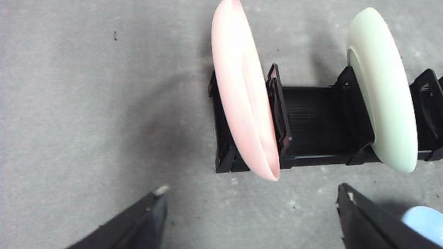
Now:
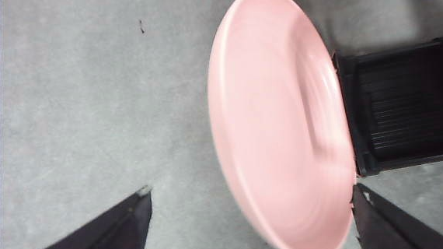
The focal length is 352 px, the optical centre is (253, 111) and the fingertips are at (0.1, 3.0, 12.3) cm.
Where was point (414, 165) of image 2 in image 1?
[315, 164]
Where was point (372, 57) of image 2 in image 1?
[290, 87]
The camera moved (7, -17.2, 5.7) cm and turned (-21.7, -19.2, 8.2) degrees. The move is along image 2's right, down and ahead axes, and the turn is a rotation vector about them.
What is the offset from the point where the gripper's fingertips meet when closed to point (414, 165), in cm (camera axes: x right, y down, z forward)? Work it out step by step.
Same point in image 1: (315, 164)
Lens distortion: small
Corrected for the turn = (315, 164) rotated by (21.7, 19.2, -8.2) degrees = (452, 5)
Disparity in y = 5 - 165 = -160 px
Pixels from centre = 5 - 111 = -106 px
Depth = (focal length · move down - pixels from centre · move ahead) / disparity = (352 · (-17.2) - (-106) · 5.7) / (-160) = (-6054.4 - (-604.2)) / (-160) = -5450.2 / (-160) = 34.1 cm
Right of the camera = (x - centre x) · depth / focal length = (414 - 253) · 34.1 / 352 = 15.6 cm
Down from the camera = (y - centre y) · depth / focal length = (165 - 111) · 34.1 / 352 = 5.2 cm
From the fingertips = (right, down, depth) - fingertips = (15.6, 5.2, 34.1) - (0.1, 3.0, 12.3) = (15.5, 2.2, 21.8) cm
Between the fingers? no
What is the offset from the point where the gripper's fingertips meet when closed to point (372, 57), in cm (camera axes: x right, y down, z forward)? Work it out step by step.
Same point in image 1: (290, 87)
Lens distortion: small
Corrected for the turn = (290, 87) rotated by (21.7, 19.2, -8.2) degrees = (416, -86)
Disparity in y = -86 - 57 = -143 px
Pixels from centre = -86 - 111 = -197 px
Depth = (focal length · move down - pixels from centre · move ahead) / disparity = (352 · (-17.2) - (-197) · 5.7) / (-143) = (-6054.4 - (-1122.9)) / (-143) = -4931.5 / (-143) = 34.5 cm
Right of the camera = (x - centre x) · depth / focal length = (372 - 253) · 34.5 / 352 = 11.7 cm
Down from the camera = (y - centre y) · depth / focal length = (57 - 111) · 34.5 / 352 = -5.3 cm
From the fingertips = (right, down, depth) - fingertips = (11.7, -5.3, 34.5) - (0.1, 3.0, 12.3) = (11.6, -8.3, 22.2) cm
Between the fingers? no
